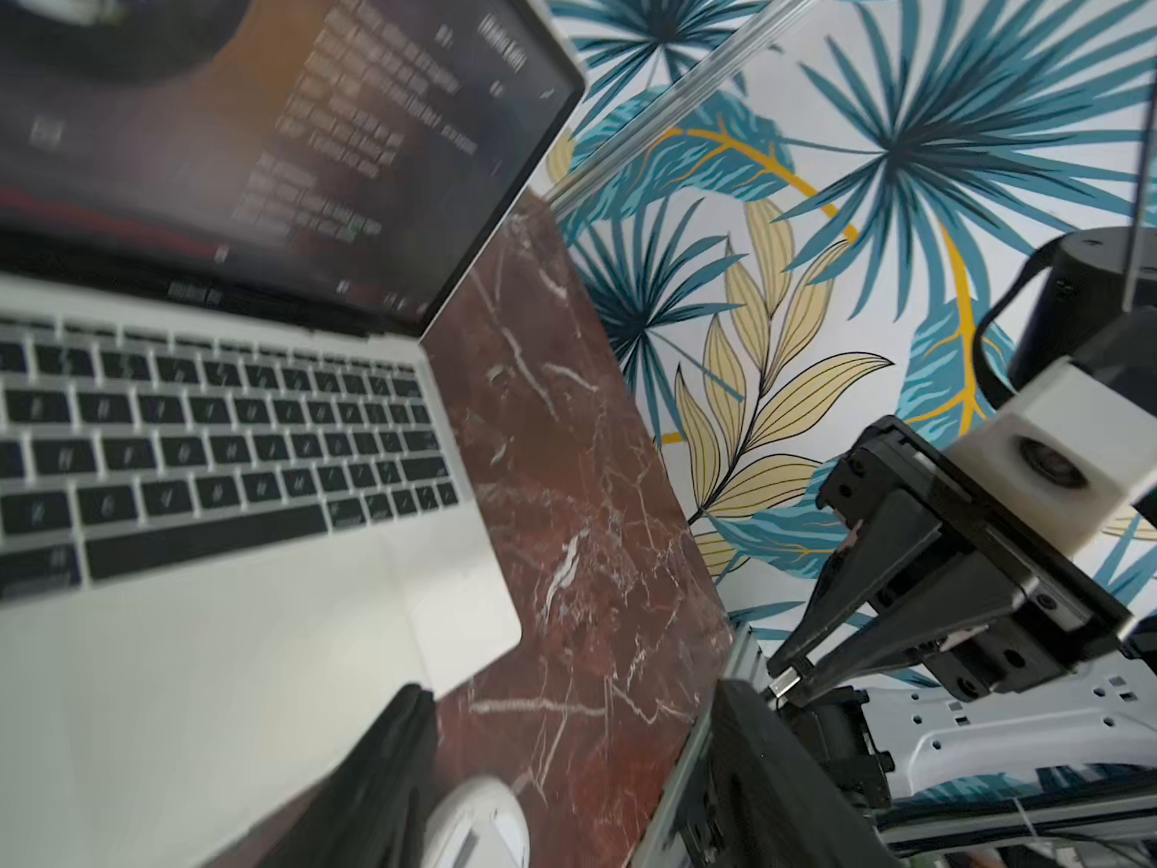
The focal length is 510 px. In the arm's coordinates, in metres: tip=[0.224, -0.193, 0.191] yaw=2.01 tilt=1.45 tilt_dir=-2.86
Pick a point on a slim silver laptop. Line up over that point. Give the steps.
Slim silver laptop: pixel (190, 180)
Spot straight below the gripper: (143, 860)
Error right in the picture ≈ -0.129 m, after correcting for the viewing angle (in raw pixels, the point is right of the landing spot)
Error up in the picture ≈ 0.179 m
Picture right, in the arm's axes = (cos(yaw), sin(yaw)) = (cos(2.01), sin(2.01)) = (-0.425, 0.905)
Picture up, in the arm's axes = (-sin(yaw), cos(yaw)) = (-0.905, -0.425)
Move = error right × picture right + error up × picture up = -0.129 × (-0.425, 0.905) + 0.179 × (-0.905, -0.425) = (-0.107, -0.193) m
New position = tip + move = (0.224, -0.193) + (-0.107, -0.193) = (0.117, -0.386) m
Length of the move = √((-0.107)² + (-0.193)²) = 0.221 m
Lined up before moving (within 0.02 m)? 0.221 ≥ 0.02, so no
